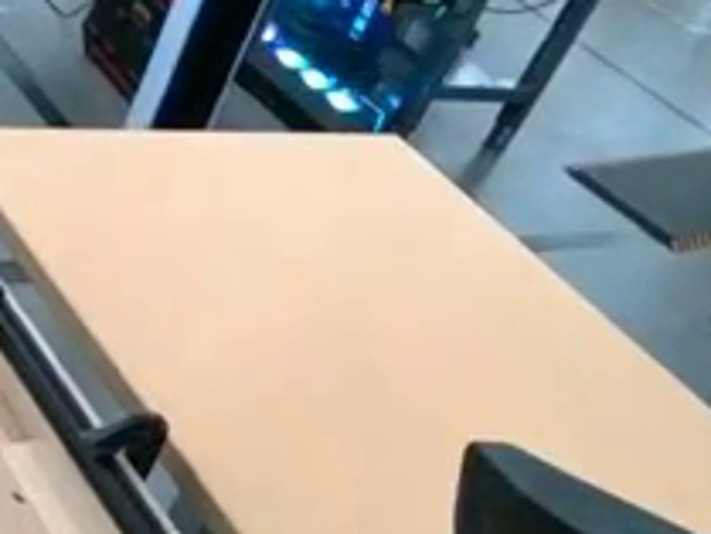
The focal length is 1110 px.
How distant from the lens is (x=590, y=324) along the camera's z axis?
1.401 m

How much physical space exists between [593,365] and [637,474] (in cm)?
18.5

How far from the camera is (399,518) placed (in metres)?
0.922

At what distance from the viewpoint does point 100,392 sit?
2.937 feet

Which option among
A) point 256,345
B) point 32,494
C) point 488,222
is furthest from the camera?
point 488,222

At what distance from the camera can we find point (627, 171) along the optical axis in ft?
13.867

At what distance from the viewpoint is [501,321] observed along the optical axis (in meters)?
1.304

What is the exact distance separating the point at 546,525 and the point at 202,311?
37.77 inches

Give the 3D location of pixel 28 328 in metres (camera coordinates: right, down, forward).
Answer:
(-0.265, 0.049, 0.862)

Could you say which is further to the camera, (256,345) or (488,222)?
(488,222)

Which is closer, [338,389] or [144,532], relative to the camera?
[144,532]

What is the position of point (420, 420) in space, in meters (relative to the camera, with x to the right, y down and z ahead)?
(0.055, 0.144, 1.057)

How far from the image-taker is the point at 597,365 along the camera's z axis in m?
1.324

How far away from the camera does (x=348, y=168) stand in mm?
1475

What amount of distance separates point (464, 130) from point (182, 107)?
160.0cm

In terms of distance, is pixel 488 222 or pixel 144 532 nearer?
pixel 144 532

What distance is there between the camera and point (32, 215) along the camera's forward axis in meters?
1.035

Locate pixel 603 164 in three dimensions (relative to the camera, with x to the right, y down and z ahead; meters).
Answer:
(0.852, -0.358, 4.232)

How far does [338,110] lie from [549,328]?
203.9 cm

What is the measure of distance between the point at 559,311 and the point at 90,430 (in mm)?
746

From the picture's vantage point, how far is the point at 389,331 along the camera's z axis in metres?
1.171

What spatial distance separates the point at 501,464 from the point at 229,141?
1.302 metres

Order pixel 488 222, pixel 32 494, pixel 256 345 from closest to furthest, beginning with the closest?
pixel 32 494 < pixel 256 345 < pixel 488 222
